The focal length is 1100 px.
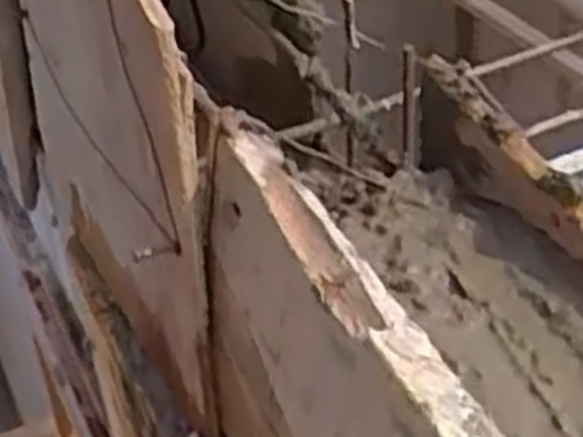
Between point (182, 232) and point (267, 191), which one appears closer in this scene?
point (267, 191)

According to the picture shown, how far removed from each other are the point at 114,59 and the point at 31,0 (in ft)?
0.48

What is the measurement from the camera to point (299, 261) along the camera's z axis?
14.27 inches

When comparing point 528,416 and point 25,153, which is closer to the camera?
point 528,416

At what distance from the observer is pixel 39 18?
56.4 centimetres

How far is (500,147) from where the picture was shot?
0.40 metres

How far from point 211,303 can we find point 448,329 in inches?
4.57

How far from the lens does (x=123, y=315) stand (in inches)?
23.02

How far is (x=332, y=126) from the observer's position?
545 mm

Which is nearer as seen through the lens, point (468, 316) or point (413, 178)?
point (468, 316)

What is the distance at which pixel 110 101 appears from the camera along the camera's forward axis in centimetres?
47.1

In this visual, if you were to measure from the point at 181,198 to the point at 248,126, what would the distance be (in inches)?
1.57

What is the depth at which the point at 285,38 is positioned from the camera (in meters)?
0.53

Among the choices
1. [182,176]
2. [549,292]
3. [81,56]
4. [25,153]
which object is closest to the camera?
[549,292]

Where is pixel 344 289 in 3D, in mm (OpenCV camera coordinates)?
(17, 22, 346)

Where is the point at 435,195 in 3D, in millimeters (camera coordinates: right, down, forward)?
(55, -9, 418)

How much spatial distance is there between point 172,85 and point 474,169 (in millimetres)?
124

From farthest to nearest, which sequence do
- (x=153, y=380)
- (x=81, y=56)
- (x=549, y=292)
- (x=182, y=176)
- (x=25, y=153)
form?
(x=25, y=153)
(x=153, y=380)
(x=81, y=56)
(x=182, y=176)
(x=549, y=292)

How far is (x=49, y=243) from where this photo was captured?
1.08 m

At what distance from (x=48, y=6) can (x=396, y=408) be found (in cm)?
31.4

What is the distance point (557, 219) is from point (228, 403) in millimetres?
165

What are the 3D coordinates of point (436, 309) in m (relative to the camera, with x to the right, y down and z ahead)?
(0.049, 0.030, 0.369)

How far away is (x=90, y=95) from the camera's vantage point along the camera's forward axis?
0.50 meters
